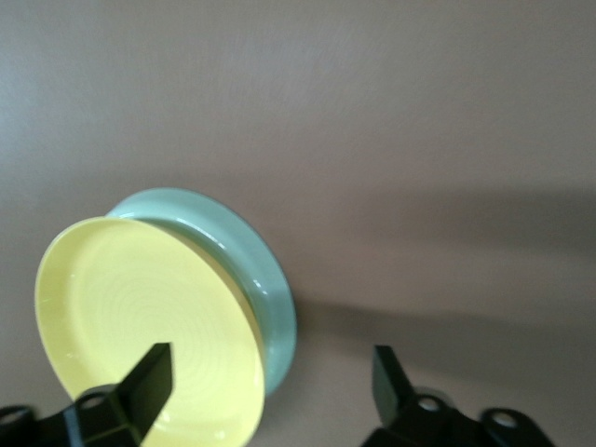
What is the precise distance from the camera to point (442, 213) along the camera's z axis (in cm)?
19.7

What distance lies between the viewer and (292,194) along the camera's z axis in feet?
0.727

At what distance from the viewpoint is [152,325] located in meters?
0.259

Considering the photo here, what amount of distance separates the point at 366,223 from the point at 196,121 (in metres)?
0.125

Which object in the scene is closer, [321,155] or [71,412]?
[71,412]

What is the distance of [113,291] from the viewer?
0.866 feet

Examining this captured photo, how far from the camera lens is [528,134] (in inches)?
6.89

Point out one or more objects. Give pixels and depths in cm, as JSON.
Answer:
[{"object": "upturned green plate", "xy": [265, 279], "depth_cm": 22.8}, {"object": "yellow plate", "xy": [149, 327], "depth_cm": 26.1}]

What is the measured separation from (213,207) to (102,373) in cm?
16.9

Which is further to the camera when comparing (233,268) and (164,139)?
(164,139)

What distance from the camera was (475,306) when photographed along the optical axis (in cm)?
20.3

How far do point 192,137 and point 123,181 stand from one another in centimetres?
6.9

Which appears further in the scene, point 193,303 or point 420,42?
point 193,303

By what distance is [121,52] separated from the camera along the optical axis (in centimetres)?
23.7

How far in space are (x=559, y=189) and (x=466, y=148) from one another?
0.159 ft

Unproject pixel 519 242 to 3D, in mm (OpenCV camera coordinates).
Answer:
(115, 9, 188)

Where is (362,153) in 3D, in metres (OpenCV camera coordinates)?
(0.035, -0.040, 0.202)

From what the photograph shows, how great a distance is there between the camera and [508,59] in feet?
0.559
